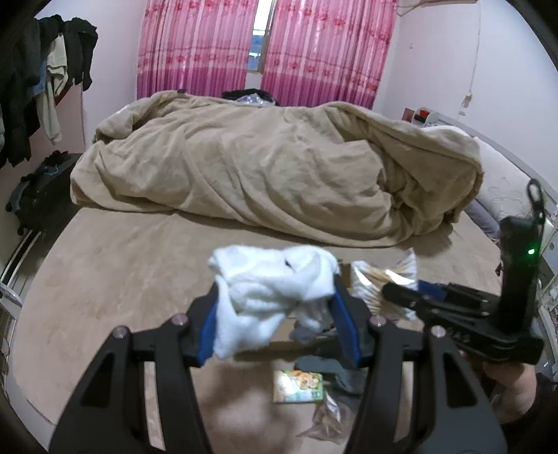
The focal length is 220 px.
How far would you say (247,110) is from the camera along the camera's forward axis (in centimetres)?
62.5

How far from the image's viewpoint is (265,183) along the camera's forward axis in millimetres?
434

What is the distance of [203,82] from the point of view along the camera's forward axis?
2.001 meters

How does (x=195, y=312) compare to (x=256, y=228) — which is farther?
(x=256, y=228)

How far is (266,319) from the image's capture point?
0.104 meters

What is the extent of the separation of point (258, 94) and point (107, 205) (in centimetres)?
97.9

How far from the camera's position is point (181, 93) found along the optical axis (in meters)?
0.575

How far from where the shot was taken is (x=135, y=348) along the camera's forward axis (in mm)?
60

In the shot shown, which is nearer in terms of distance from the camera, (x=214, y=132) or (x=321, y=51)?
(x=214, y=132)

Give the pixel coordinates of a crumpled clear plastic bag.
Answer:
(328,419)

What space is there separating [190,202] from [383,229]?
0.468 meters

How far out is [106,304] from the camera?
0.833 ft

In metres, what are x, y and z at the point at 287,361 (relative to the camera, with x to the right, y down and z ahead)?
(0.015, 0.194, 0.264)

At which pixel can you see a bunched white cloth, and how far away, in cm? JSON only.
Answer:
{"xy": [269, 297], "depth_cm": 10.1}

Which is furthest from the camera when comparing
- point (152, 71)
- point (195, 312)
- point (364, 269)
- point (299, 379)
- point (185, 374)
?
point (152, 71)

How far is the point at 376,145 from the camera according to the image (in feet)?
1.606

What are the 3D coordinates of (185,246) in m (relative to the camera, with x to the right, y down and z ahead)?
(-0.183, 0.041, 0.397)

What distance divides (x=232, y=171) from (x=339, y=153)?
24.2 centimetres

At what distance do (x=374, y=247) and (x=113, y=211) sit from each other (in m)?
0.679
